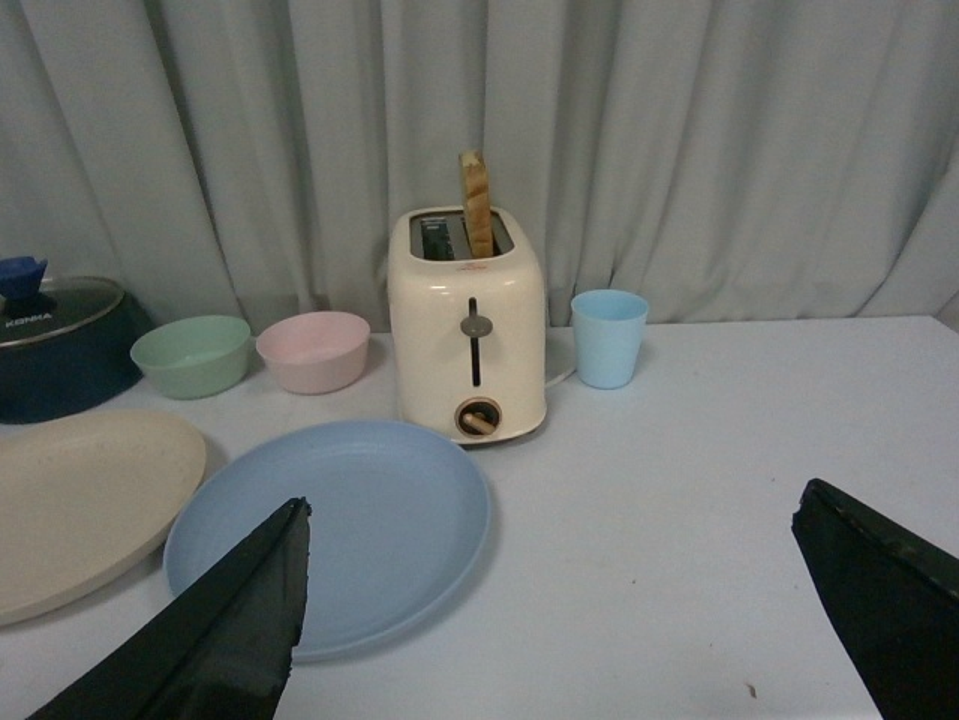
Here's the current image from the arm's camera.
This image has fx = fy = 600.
Sliding the blue plate near (397,495) over to the pink bowl near (331,338) would move it in the image in this vertical direction: up.
To be horizontally centred in the photo, the pink bowl near (331,338) would need to move right.
